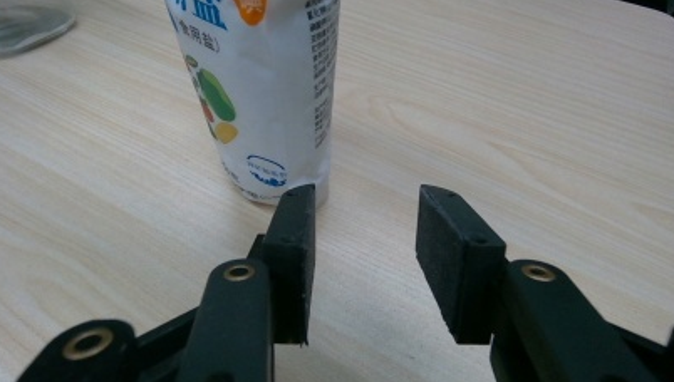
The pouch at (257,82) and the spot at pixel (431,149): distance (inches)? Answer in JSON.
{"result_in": 5.4}
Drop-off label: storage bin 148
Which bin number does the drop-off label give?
Bin 148
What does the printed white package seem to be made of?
Thin, flexible plastic
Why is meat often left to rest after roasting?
Resting lets the juices settle back through the meat, so less runs out when it is carved.
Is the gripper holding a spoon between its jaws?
No, there is nothing between the gripper's jaws.
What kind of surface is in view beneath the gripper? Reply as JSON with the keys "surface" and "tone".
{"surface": "wood-grain tabletop", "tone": "light"}
